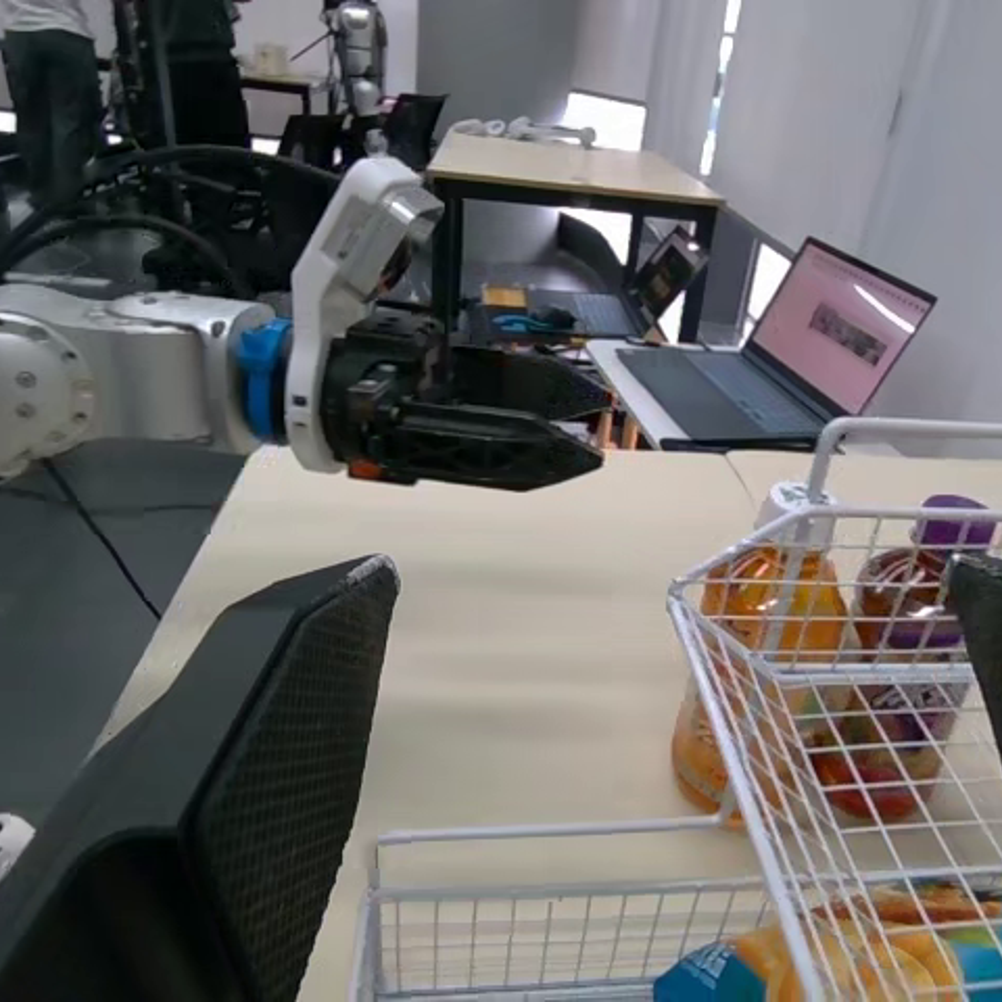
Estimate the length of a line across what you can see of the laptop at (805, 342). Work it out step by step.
Actual span ≈ 36.1 cm
Edges: (674, 421), (907, 282)
Apparent span = √((907 − 674)² + (421 − 282)²) = 271 px
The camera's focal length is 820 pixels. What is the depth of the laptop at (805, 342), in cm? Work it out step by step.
Depth = focal length × actual span / apparent span = 820 × 36.1 / 271 = 109.2 cm
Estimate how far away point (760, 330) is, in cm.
127.7
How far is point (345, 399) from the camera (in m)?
0.298
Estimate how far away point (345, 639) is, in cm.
8.4
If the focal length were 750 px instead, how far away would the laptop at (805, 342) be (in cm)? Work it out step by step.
Depth = focal length × actual span / apparent span = 750 × 36.1 / 271 = 99.9 cm
